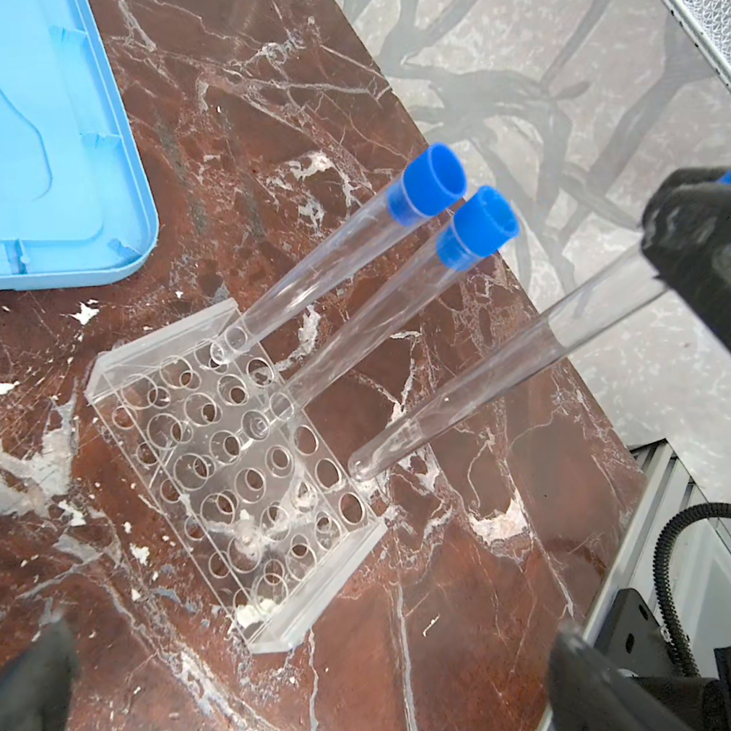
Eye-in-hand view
Q1. When the blue cap located at <480, 227> is dragged toward the photo's centre, which side of it trails, right or left?
A1. right

Q2. Taking max over x of the image's centre point and the blue cap located at <480, 227>, which would be picked, the centre or the object?
A2. the object

